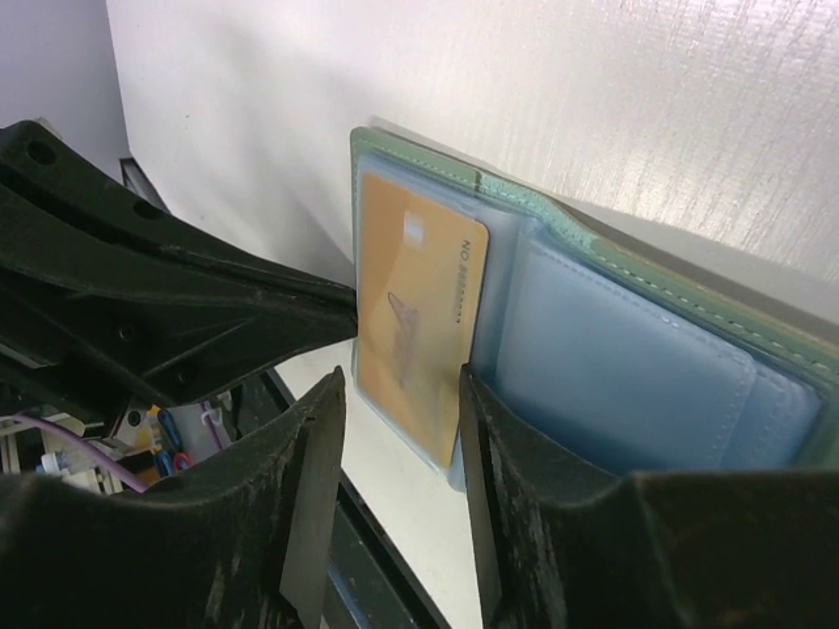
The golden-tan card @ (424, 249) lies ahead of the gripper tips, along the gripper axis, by 3 centimetres.
